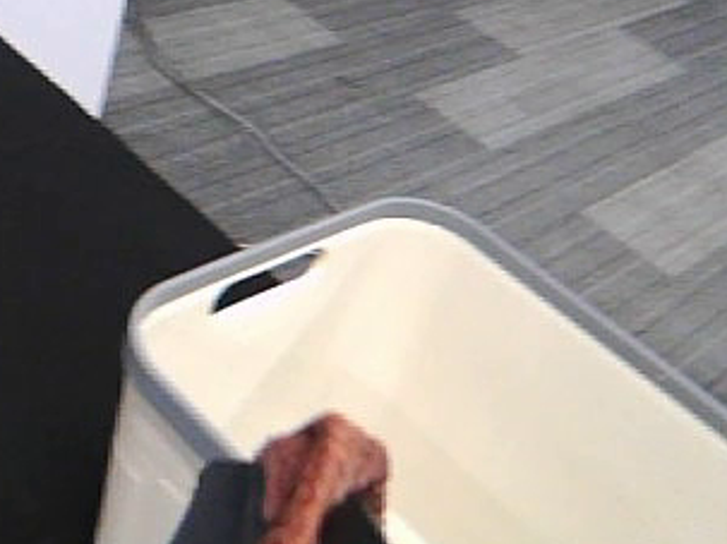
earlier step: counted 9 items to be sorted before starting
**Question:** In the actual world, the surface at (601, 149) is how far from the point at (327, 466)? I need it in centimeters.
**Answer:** ~296 centimetres

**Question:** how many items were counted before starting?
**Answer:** 9 items

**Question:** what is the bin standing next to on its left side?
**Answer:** a big black surface

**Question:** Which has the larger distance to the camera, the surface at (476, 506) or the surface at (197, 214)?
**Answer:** the surface at (197, 214)

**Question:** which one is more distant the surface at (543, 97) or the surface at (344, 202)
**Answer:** the surface at (543, 97)

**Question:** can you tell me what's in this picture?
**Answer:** a cream bin with a grey rim stands on a patterned grey carpet, with a blurry reddish-brown thing and dark gripper parts in front of it and a black surface to the left.

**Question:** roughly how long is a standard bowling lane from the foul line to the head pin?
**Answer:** it's about 18 metres, or 60 feet.

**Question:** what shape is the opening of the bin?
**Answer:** it's a rectangle with rounded corners.

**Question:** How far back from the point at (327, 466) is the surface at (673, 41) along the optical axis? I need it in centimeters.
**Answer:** ~351 centimetres

